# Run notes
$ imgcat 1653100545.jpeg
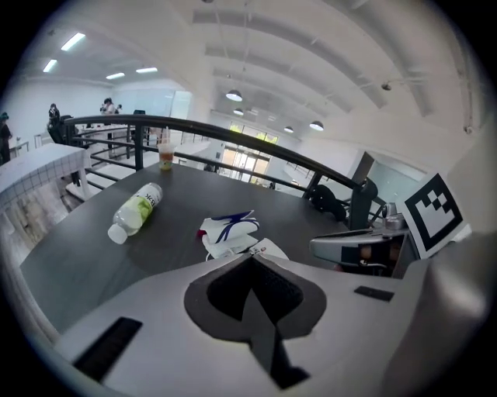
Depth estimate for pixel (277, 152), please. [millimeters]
Close to 745 mm.
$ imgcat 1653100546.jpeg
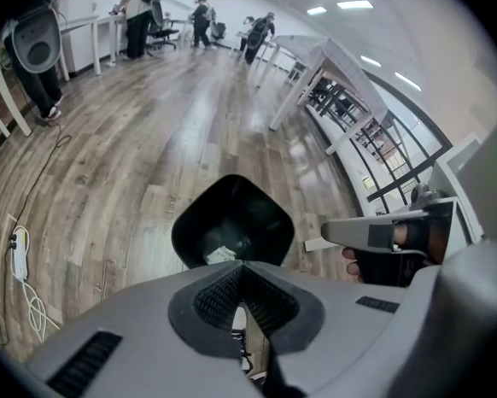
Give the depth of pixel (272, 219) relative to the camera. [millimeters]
About 345 mm from the camera.
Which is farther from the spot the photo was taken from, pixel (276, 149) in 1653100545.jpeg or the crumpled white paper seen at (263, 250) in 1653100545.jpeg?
It would be pixel (276, 149) in 1653100545.jpeg.
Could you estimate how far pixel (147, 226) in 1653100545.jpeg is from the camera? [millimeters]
Pixel (147, 226) in 1653100545.jpeg sits about 237 mm away.
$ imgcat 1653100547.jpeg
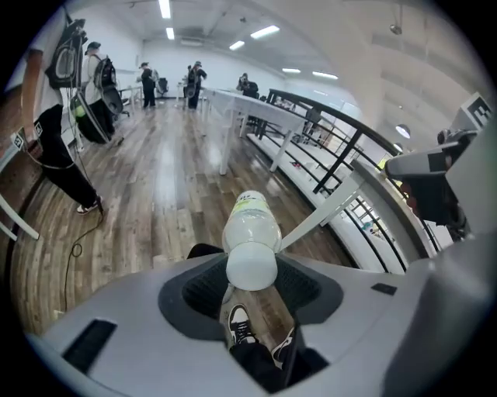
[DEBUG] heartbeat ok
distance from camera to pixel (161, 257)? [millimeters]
It's roughly 566 mm from the lens.
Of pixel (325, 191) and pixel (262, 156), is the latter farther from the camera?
yes
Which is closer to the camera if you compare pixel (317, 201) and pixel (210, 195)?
Pixel (210, 195) sits closer.
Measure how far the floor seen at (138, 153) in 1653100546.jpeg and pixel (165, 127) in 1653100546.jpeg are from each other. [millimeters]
Best guess: 231 mm.
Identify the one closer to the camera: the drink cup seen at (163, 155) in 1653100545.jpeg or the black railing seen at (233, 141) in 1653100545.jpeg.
That would be the drink cup.
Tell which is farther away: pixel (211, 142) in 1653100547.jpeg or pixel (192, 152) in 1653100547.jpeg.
I'd go with pixel (211, 142) in 1653100547.jpeg.
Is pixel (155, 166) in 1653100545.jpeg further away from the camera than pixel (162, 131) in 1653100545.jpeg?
no
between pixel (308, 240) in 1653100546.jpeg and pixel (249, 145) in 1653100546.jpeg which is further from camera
Pixel (249, 145) in 1653100546.jpeg sits farther back.
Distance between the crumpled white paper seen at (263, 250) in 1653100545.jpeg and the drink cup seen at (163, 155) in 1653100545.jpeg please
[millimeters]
Straight line: 607 mm.
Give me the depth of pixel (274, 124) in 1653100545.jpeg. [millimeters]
5866 mm or so.
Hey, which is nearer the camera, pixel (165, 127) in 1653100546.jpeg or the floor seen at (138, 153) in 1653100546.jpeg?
The floor seen at (138, 153) in 1653100546.jpeg is closest.
